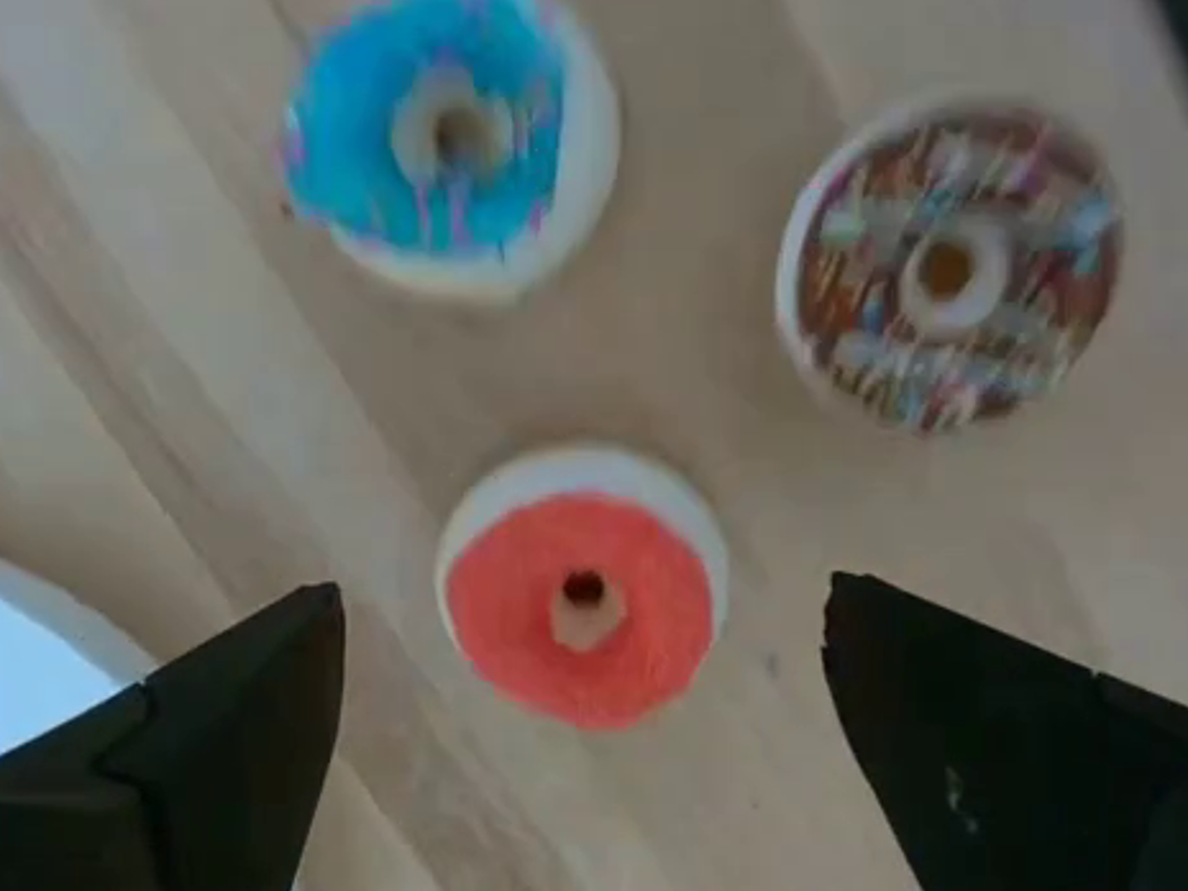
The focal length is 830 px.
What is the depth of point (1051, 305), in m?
0.117
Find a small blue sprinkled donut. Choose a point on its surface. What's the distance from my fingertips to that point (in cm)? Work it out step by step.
Where the fingertips would meet: pixel (577, 598), depth ~ 11.0 cm
Small blue sprinkled donut: pixel (451, 116), depth ~ 12.2 cm
Ahead = object depth - fingertip depth = 12.2 - 11.0 = 1.2 cm
Right of the fingertips ~ -1.7 cm
Down from the fingertips ~ -6.9 cm
Straight-line distance = sqrt(ahead**2 + right**2 + down**2) = sqrt(1.2**2 + (-1.7)**2 + (-6.9)**2) = 7.2 cm
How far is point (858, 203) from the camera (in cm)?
11.7
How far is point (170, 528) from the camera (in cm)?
16.3
